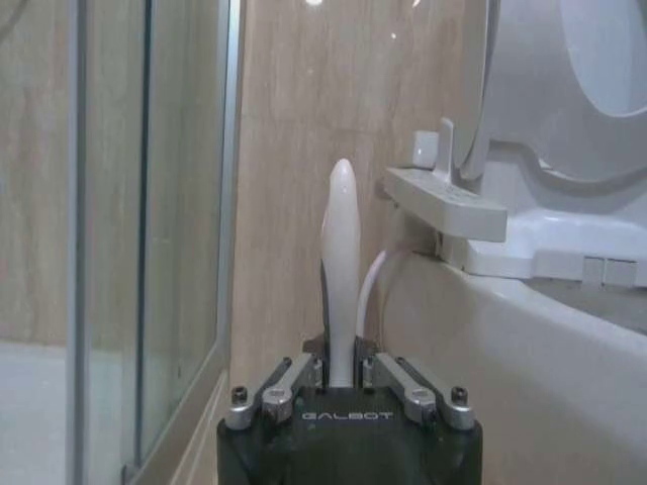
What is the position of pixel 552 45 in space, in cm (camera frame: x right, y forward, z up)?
(30.9, 43.9, 20.3)

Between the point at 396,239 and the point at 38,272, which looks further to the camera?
the point at 38,272

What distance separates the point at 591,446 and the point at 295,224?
0.654 meters

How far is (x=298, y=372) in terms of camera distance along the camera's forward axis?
148 mm

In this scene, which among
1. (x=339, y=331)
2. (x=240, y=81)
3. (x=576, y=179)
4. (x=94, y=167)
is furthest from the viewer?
(x=240, y=81)

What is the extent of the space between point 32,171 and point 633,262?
3.760 feet

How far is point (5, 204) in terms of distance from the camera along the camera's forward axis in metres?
0.736

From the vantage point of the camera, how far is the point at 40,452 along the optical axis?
0.567 meters

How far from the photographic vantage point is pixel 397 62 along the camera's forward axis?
31.80 inches

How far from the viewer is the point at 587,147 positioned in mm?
470

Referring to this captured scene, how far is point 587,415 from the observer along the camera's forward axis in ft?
0.870

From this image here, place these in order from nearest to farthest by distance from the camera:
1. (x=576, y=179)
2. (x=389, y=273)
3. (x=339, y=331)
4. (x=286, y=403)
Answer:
(x=286, y=403) < (x=339, y=331) < (x=576, y=179) < (x=389, y=273)

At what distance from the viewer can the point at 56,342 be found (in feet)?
2.514

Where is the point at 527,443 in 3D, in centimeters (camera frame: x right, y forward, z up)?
(19.9, 31.8, -14.7)

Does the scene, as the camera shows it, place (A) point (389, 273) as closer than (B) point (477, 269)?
No

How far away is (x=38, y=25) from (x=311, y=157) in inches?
25.30

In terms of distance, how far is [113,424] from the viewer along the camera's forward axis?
37.2 cm

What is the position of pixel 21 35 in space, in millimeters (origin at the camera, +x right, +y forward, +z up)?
(-673, 726, 348)

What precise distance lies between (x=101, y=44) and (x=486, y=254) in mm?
466

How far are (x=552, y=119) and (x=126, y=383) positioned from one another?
0.624 metres

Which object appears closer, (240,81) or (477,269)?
(477,269)

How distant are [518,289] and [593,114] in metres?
0.240

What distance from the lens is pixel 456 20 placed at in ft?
2.612
